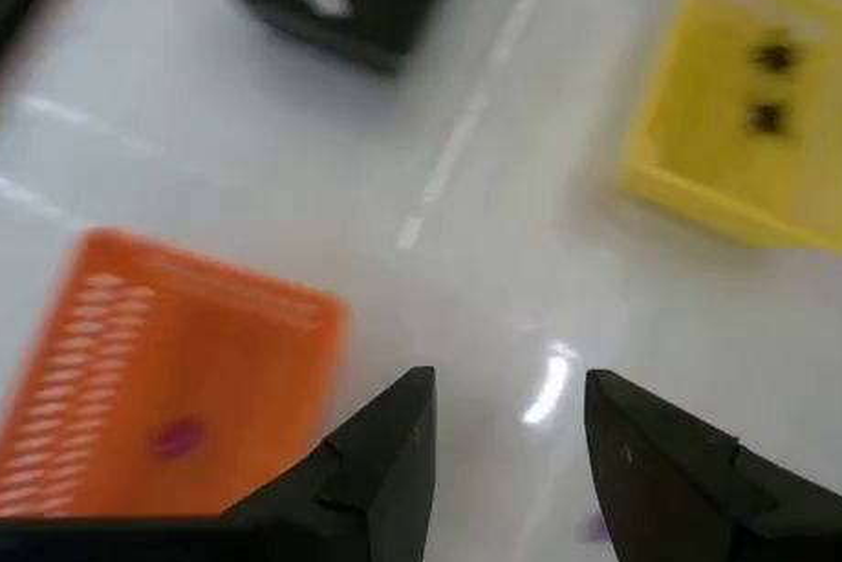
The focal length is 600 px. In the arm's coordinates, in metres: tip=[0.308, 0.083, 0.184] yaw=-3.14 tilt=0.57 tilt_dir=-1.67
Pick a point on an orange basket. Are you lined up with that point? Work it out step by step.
Orange basket: pixel (152, 396)
Where the gripper would land: (458, 411)
Error right in the image ≈ -0.146 m
Error up in the image ≈ 0.007 m
Image right, in the arm's axes = (cos(yaw), sin(yaw)) = (cos(-3.14), sin(-3.14)) = (-1.000, -0.002)
Image up, in the arm's axes = (-sin(yaw), cos(yaw)) = (0.002, -1.000)
Move = error right × image right + error up × image up = -0.146 × (-1.000, -0.002) + 0.007 × (0.002, -1.000) = (0.146, -0.007) m
Goal = tip + move = (0.308, 0.083) + (0.146, -0.007) = (0.454, 0.076) m
Length of the move = √(0.146² + (-0.007)²) = 0.146 m
Lined up (within 0.02 m)? 0.146 ≥ 0.02, so no
